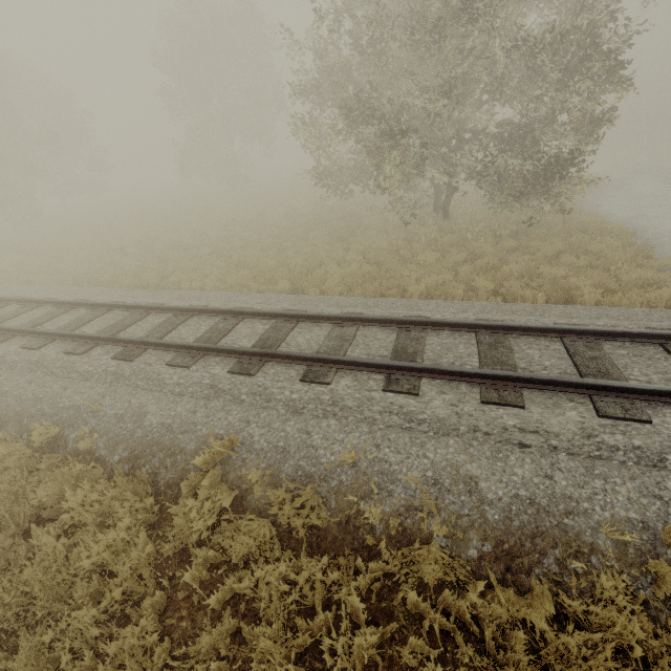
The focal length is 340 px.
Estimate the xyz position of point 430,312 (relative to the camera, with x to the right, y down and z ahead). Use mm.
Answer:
(2075, -493, 7336)

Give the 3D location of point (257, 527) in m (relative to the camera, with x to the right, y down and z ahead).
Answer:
(-0.86, 2.12, 3.70)

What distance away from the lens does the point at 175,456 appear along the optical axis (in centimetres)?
482

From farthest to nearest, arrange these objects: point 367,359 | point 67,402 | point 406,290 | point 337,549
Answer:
point 406,290 > point 67,402 > point 367,359 > point 337,549

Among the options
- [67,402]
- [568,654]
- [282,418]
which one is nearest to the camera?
[568,654]

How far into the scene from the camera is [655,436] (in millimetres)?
4012

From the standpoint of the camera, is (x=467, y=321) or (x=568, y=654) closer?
(x=568, y=654)

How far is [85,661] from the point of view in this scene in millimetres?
3178

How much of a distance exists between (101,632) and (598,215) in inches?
745

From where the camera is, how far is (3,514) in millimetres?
4270

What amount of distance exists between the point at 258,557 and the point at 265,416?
6.42ft

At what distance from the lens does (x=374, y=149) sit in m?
10.6

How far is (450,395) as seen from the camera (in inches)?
195

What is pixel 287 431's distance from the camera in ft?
15.9

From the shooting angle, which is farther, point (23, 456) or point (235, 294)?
point (235, 294)

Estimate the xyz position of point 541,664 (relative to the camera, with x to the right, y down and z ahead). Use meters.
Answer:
(1.63, 2.60, 2.66)

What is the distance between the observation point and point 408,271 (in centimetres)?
1076

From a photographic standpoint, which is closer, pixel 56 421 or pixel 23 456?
pixel 23 456

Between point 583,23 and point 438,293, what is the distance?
7.54 m

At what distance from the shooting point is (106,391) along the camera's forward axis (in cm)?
616

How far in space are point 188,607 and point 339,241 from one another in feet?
43.8

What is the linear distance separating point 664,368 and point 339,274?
768cm
